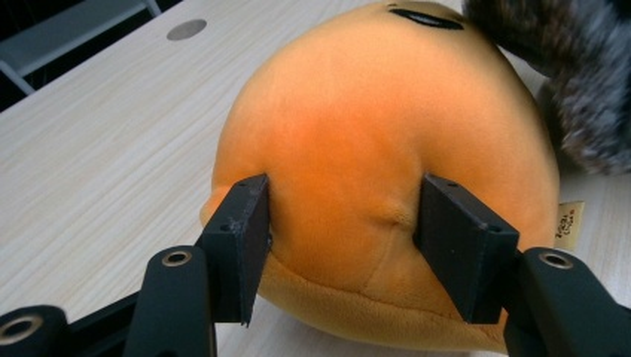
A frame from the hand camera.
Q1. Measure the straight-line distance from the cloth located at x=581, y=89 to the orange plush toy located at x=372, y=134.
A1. Taking depth into account, the cloth located at x=581, y=89 and the orange plush toy located at x=372, y=134 are 3.0 inches apart.

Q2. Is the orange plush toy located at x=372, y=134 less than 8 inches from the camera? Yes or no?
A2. Yes.

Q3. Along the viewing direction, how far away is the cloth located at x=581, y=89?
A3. The distance from the camera to the cloth located at x=581, y=89 is 4.2 inches.

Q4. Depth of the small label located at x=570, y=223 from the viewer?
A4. The estimated depth of the small label located at x=570, y=223 from the camera is 5.9 inches.

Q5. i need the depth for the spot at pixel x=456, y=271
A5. The spot at pixel x=456, y=271 lies at roughly 2.9 inches from the camera.

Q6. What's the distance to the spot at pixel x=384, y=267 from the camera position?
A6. The z-distance from the camera to the spot at pixel x=384, y=267 is 3.5 inches.

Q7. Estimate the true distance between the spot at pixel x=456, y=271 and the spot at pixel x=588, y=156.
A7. Going straight from the spot at pixel x=456, y=271 to the spot at pixel x=588, y=156 covers 2.8 inches.

